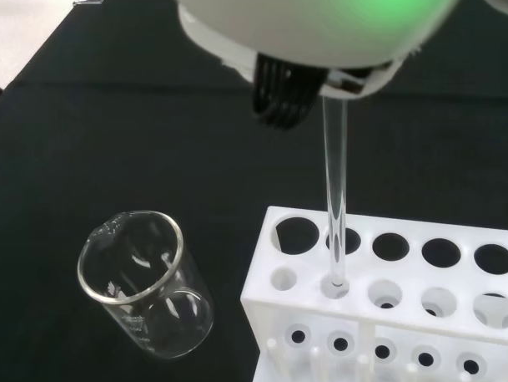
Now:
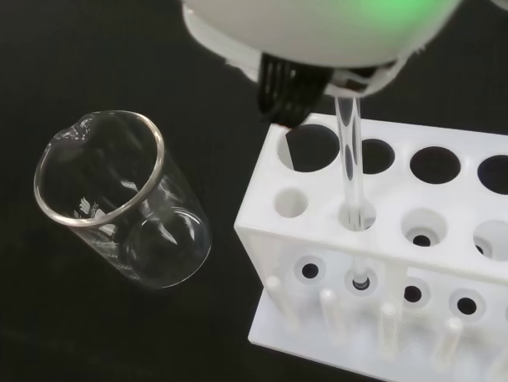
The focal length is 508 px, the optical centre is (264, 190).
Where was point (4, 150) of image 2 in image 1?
[26, 243]
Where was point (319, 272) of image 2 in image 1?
[306, 338]
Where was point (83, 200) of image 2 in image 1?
[110, 283]
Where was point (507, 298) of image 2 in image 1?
[457, 351]
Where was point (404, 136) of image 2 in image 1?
[367, 225]
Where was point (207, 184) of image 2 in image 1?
[207, 266]
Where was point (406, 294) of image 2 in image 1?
[377, 352]
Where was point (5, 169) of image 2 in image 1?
[28, 259]
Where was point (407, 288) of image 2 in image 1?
[378, 347]
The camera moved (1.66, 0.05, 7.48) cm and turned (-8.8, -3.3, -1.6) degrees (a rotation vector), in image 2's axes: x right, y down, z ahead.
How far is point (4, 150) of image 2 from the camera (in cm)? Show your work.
Match in image 1: (26, 243)
Lens distortion: small
Corrected for the turn = (26, 243) rotated by (8.8, 3.3, 1.6) degrees = (61, 158)
Disparity in x = 61 − 4 = 57 px
Pixels from centre = 61 − 264 = -203 px
Depth = (focal length × move right − pixels from centre × move ahead) ÷ disparity = (508 × 1.66 − (-203) × 7.48) ÷ 57 = (843.28 − (-1518.44)) ÷ 57 = 2361.72 ÷ 57 = 41.4 cm
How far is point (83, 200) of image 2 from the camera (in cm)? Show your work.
Match in image 1: (110, 283)
Lens distortion: small
Corrected for the turn = (110, 283) rotated by (8.8, 3.3, 1.6) degrees = (142, 199)
Disparity in x = 142 − 83 = 59 px
Pixels from centre = 142 − 264 = -122 px
Depth = (focal length × move right − pixels from centre × move ahead) ÷ disparity = (508 × 1.66 − (-122) × 7.48) ÷ 59 = (843.28 − (-912.56)) ÷ 59 = 1755.84 ÷ 59 = 29.8 cm
